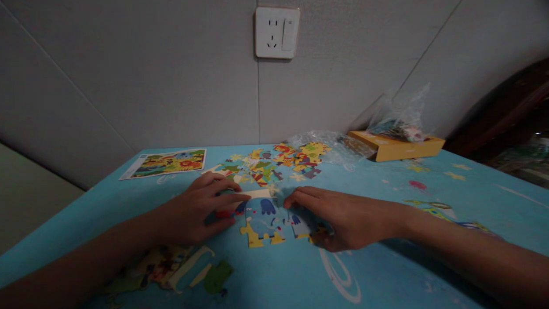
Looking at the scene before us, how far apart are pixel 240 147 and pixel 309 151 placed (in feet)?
0.729

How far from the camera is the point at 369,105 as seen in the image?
17.15 inches

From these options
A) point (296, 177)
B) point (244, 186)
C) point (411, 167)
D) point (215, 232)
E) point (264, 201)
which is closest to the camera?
point (215, 232)

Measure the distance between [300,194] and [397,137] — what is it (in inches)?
15.70

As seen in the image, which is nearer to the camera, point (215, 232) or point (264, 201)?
point (215, 232)

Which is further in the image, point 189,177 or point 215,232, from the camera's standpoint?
point 189,177

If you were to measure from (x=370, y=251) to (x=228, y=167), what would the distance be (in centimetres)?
32.0

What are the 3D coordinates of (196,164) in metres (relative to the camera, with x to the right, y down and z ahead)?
(-0.206, 0.037, 0.346)

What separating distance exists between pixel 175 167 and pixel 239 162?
0.159 meters

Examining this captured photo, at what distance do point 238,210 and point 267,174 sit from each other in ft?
0.397

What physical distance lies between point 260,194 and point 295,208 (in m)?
0.072

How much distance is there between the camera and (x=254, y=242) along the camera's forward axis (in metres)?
0.193

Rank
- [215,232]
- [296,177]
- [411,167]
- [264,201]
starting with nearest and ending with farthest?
[215,232]
[264,201]
[296,177]
[411,167]

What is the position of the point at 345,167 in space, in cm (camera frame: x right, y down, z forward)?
(18.6, 4.5, 37.4)

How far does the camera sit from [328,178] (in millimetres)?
329

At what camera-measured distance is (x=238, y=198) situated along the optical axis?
0.703 feet

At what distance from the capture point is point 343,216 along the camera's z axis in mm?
172

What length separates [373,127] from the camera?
1.453 ft

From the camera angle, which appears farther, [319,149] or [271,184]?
[319,149]

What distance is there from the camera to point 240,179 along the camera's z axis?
310mm

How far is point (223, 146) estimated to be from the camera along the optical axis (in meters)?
0.451

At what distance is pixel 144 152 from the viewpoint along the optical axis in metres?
0.394

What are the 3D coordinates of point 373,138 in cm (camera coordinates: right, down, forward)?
(28.9, -6.1, 42.1)
